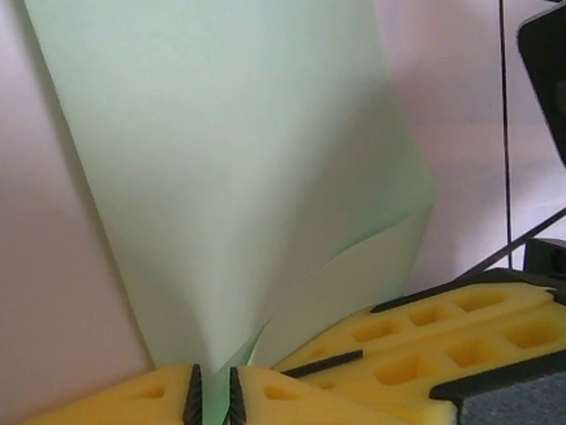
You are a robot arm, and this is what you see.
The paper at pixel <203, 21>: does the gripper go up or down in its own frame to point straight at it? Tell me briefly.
It's up.
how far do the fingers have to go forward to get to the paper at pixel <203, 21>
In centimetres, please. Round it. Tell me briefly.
3 cm more.
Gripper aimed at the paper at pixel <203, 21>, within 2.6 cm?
nope
